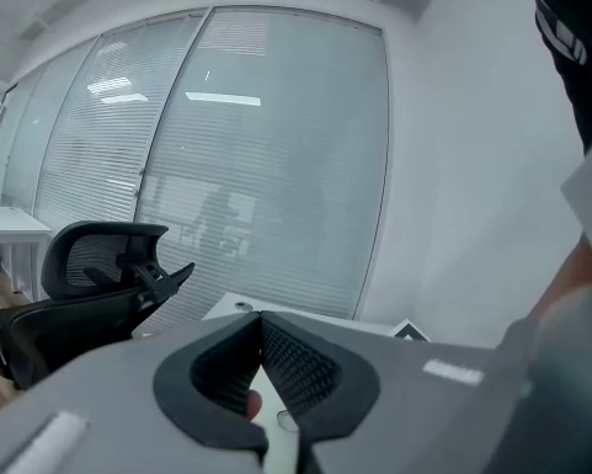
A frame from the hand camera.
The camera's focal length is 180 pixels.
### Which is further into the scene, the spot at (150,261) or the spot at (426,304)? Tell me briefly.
The spot at (426,304), it's more distant.

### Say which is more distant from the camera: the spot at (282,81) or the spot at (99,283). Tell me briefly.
The spot at (282,81).

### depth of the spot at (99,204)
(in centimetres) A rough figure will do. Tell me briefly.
Looks like 60 centimeters.

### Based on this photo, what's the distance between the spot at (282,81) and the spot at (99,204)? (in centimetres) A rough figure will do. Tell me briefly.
Straight line: 110 centimeters.

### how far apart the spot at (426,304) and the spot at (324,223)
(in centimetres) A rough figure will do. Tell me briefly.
Roughly 58 centimeters.

